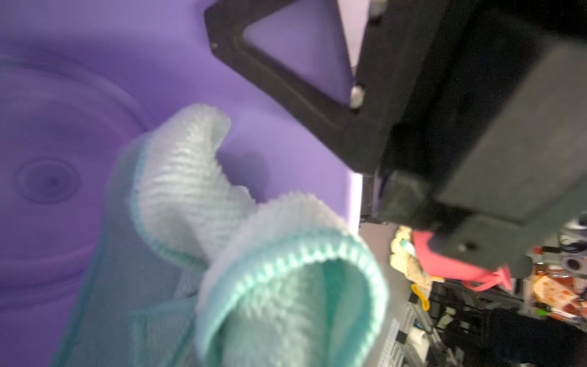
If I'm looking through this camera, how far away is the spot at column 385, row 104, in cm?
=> 6.6 cm.
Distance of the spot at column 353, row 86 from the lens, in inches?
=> 3.0 in.
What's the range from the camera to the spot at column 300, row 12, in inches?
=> 3.0 in.
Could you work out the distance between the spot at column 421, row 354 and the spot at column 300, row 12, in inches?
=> 38.6 in.
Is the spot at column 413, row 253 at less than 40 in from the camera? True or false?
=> True.
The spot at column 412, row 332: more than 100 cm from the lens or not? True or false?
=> False.
